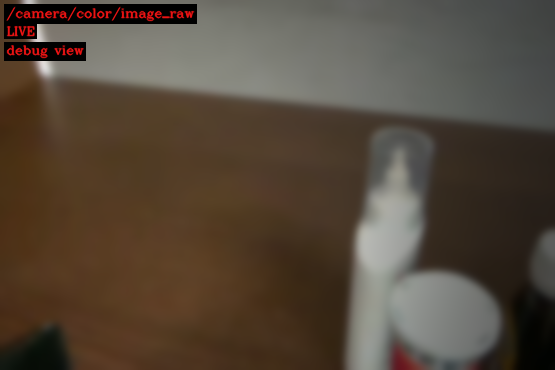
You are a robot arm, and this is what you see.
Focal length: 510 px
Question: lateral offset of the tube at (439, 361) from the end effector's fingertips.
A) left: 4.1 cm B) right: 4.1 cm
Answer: B

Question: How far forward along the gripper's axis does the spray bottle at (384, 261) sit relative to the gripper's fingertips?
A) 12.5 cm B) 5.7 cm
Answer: A

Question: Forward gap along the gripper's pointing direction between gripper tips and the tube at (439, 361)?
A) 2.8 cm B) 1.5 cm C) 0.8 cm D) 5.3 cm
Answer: D

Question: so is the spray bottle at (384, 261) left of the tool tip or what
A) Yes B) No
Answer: B

